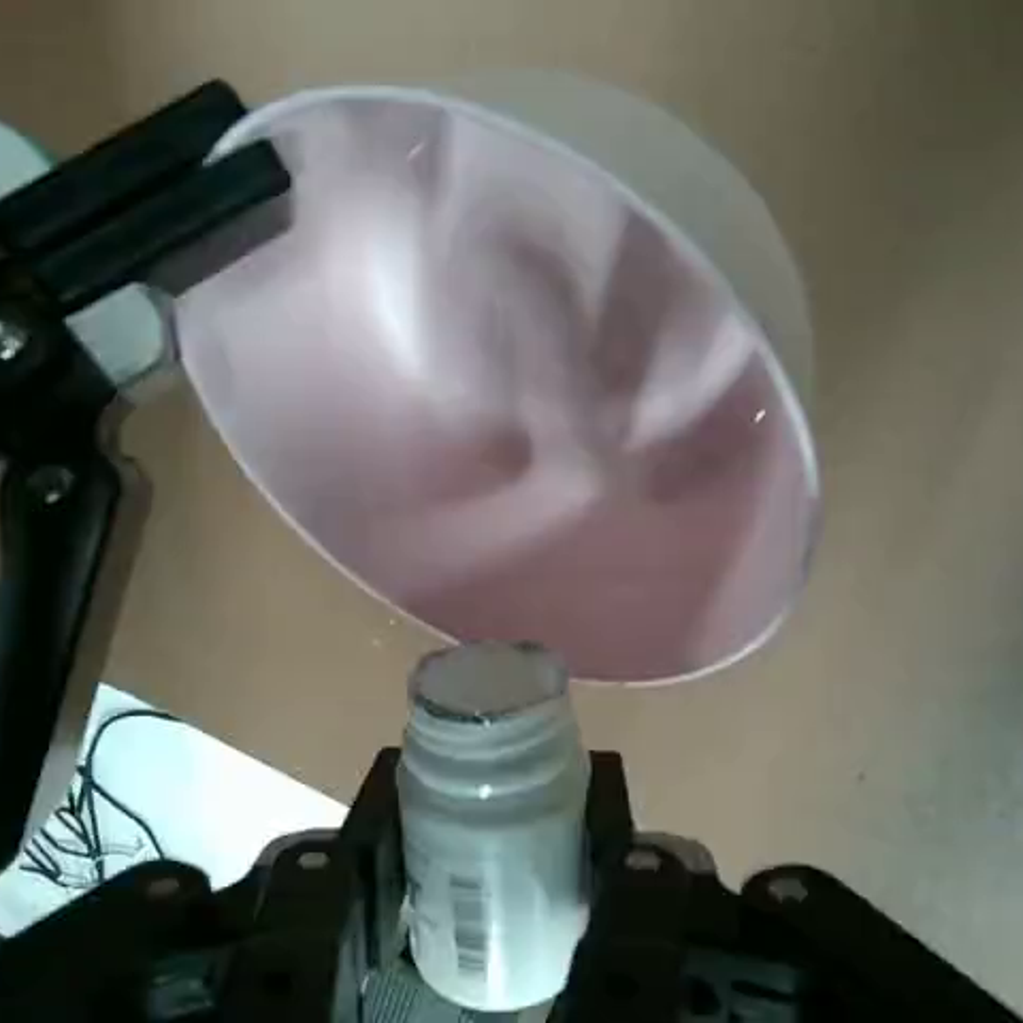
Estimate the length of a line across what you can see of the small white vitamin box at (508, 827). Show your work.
Actual span ≈ 2.9 cm
Endpoints: (401, 827), (585, 827)
Apparent span = 585 - 401 = 184 px
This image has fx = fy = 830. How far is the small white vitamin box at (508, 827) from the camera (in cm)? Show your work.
Distance from the camera = focal length · actual span / apparent span = 830 · 2.9 / 184 = 13.1 cm
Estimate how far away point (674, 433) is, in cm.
20.2
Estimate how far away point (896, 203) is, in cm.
31.9
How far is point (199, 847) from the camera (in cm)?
77.9
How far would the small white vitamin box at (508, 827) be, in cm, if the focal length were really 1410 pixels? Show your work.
Distance from the camera = focal length · actual span / apparent span = 1410 · 2.9 / 184 = 22.2 cm
